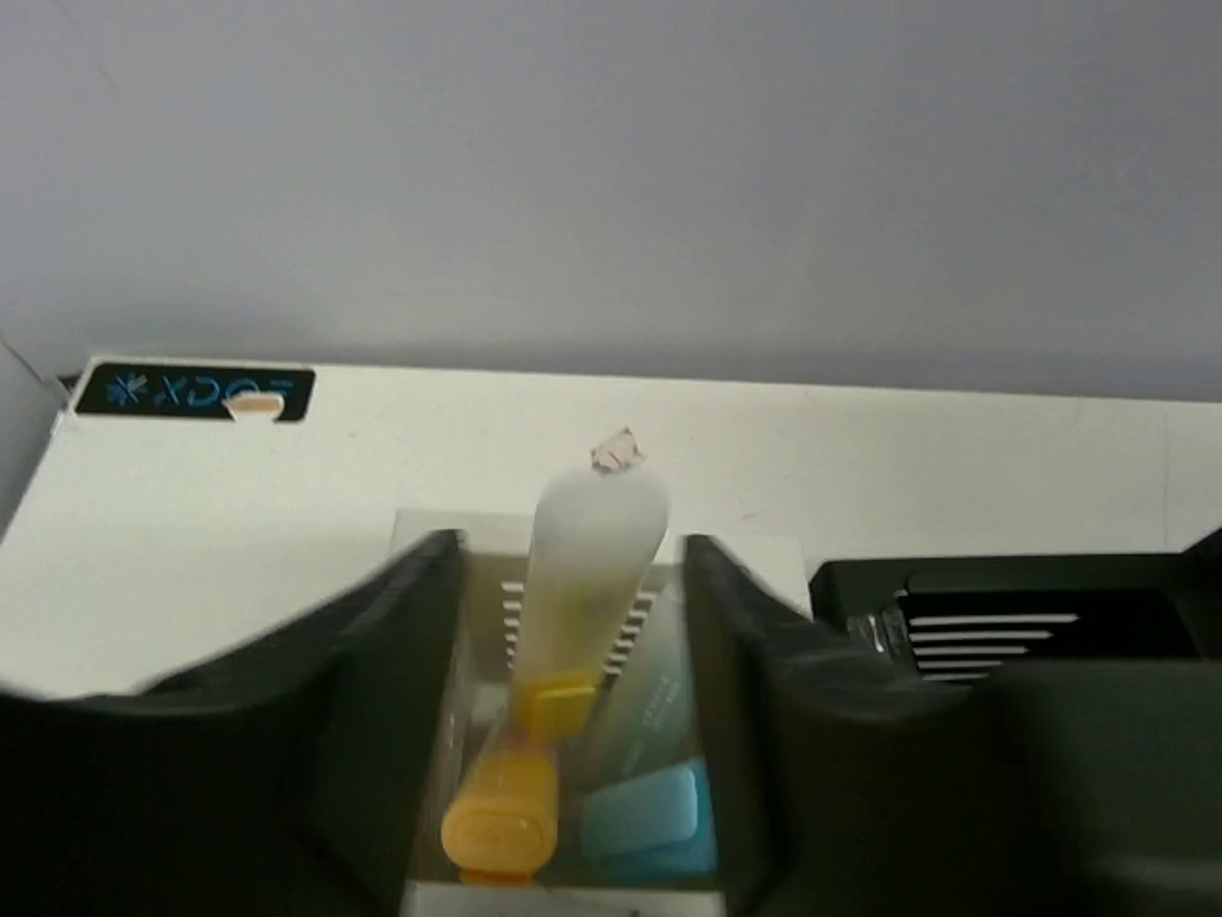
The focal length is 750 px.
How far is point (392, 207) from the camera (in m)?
0.313
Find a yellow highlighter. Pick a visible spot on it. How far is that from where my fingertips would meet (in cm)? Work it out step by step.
Where the fingertips would meet: at (569, 550), depth ≈ 14.9 cm
Yellow highlighter: at (499, 826), depth ≈ 14.6 cm
Forward = object depth − fingertip depth = 14.6 − 14.9 = -0.3 cm
Right of the fingertips ≈ -1.4 cm
Down from the fingertips ≈ 5.4 cm
Straight-line distance = √(forward² + right² + down²) = √((-0.3)² + (-1.4)² + 5.4²) = 5.6 cm
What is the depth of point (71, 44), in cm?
25.2
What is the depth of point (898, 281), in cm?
36.0
